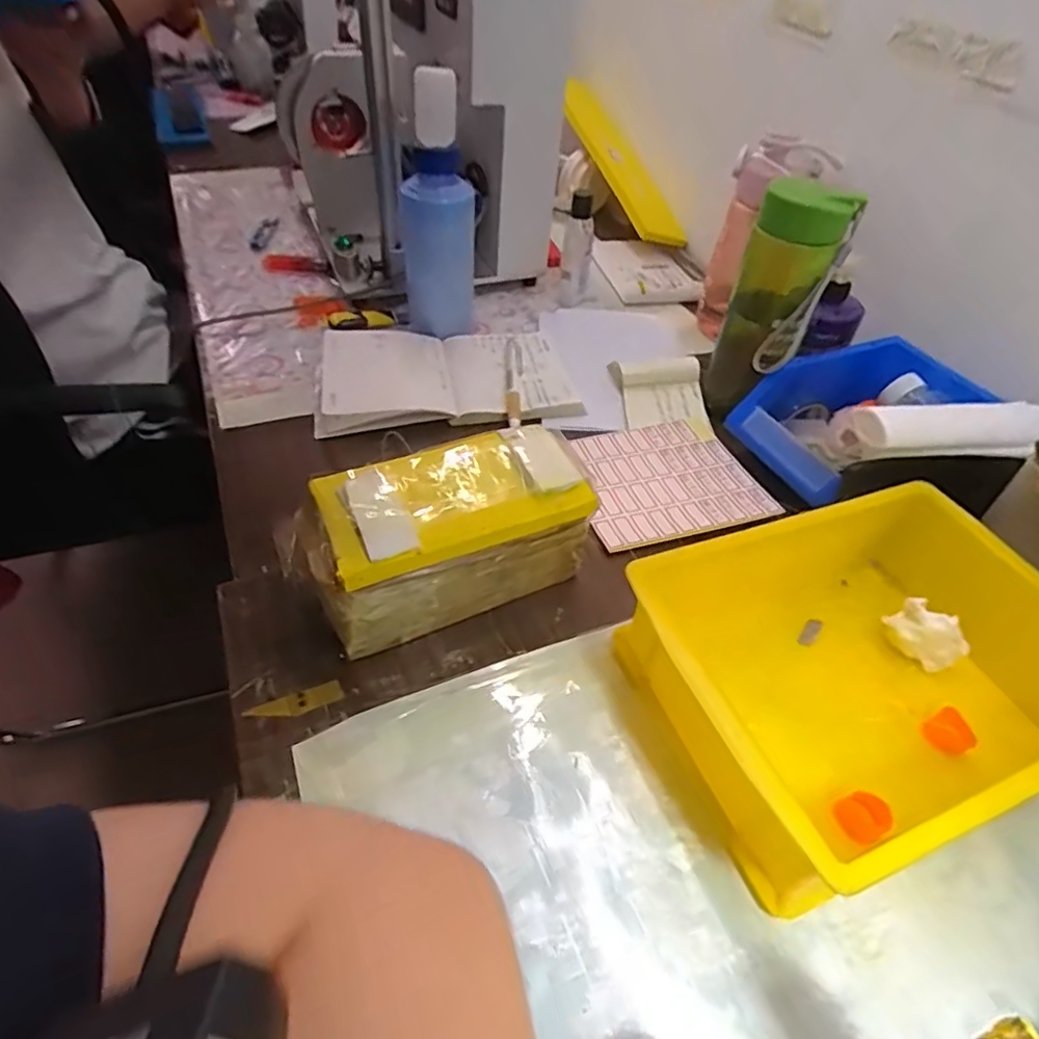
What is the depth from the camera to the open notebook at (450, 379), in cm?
58.7
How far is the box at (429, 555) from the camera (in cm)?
38.8
